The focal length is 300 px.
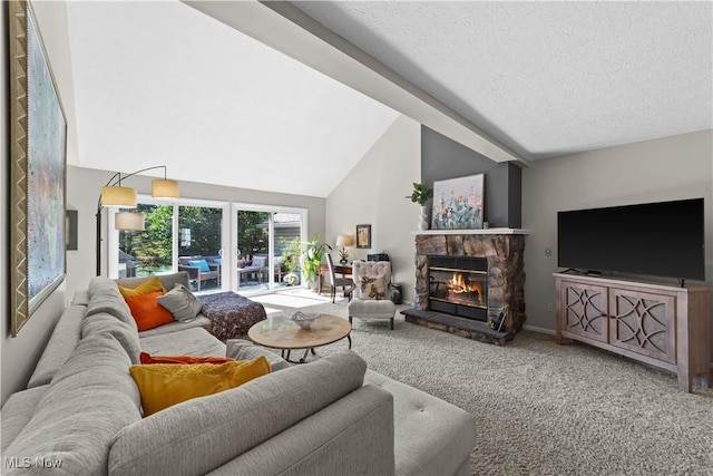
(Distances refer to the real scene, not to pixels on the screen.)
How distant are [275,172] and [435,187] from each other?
313 cm

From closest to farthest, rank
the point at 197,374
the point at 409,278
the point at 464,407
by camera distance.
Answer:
the point at 197,374 → the point at 464,407 → the point at 409,278

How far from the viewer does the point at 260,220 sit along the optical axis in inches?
262

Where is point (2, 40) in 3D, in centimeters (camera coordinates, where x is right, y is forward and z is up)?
(-120, 102, 67)

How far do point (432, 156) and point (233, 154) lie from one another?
3301 millimetres

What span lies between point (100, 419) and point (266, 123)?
15.4ft

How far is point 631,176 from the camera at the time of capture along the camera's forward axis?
3.31m

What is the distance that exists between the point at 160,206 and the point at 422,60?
17.1ft

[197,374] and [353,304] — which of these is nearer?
[197,374]

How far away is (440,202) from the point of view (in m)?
4.61

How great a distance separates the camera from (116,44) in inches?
119

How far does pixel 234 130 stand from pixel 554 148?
14.3 ft

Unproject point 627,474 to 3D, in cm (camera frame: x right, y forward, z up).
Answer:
(148, 165, -129)

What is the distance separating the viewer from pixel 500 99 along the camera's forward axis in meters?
2.32

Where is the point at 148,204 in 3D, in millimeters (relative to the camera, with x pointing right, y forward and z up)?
(-3556, 5188, 572)

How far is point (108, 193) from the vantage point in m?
2.94

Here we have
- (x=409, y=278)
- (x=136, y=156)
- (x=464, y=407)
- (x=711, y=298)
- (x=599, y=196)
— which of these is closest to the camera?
(x=464, y=407)

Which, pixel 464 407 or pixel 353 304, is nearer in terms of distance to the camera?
pixel 464 407

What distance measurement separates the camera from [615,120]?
2689mm

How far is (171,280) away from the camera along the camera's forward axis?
11.8ft

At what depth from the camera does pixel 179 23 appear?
3.04 meters

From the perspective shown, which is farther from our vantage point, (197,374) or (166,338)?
(166,338)

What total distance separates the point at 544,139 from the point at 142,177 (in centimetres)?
576
